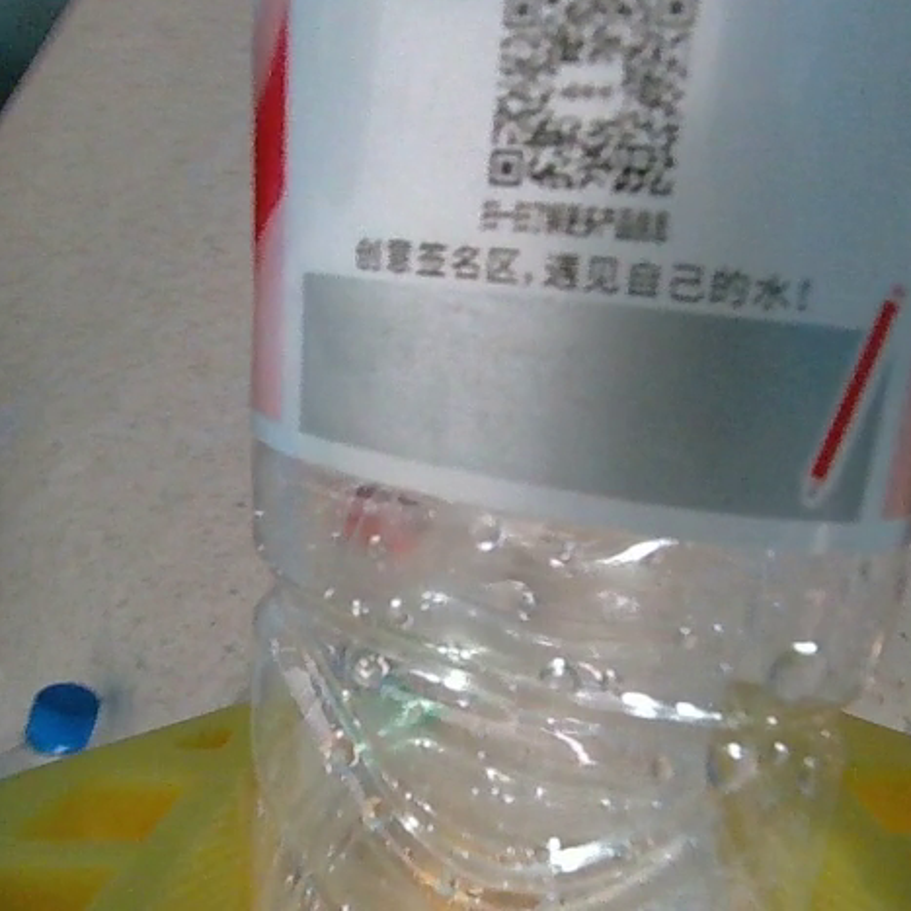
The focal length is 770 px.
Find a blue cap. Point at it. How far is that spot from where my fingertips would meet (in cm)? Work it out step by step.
Where the fingertips would meet: at (498, 734), depth ≈ 9.3 cm
Blue cap: at (61, 724), depth ≈ 36.0 cm
Ahead = object depth - fingertip depth = 36.0 - 9.3 = 26.7 cm
Right of the fingertips ≈ -20.4 cm
Down from the fingertips ≈ 9.6 cm
Straight-line distance = sqrt(ahead^2 + right^2 + down^2) = sqrt(26.7^2 + (-20.4)^2 + 9.6^2) = 34.9 cm
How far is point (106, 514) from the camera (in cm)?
42.1
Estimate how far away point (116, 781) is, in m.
0.070
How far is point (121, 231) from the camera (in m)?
0.441
